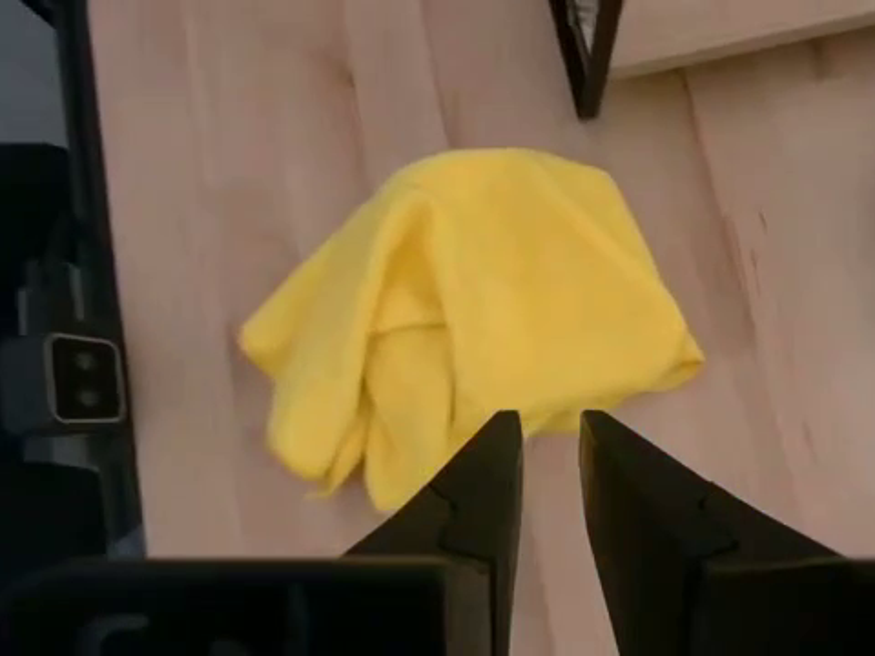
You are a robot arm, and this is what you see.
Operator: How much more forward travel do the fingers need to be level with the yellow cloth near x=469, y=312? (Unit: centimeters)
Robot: 16.3 cm
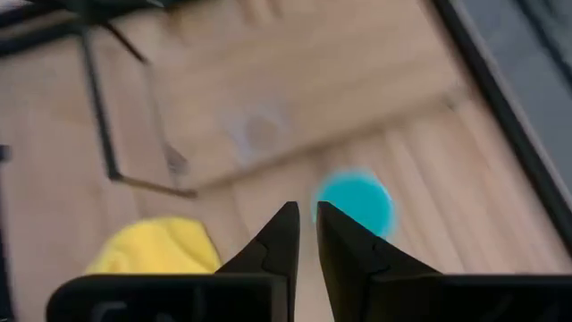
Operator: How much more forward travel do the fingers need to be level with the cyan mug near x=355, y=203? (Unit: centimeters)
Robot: 18.7 cm
